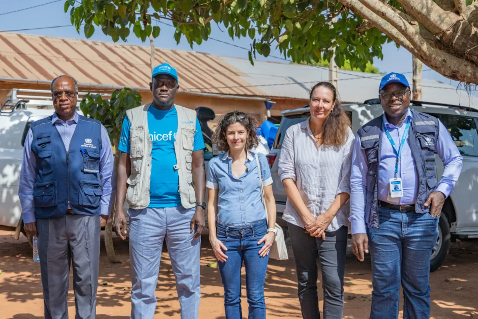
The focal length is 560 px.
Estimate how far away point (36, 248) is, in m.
4.38
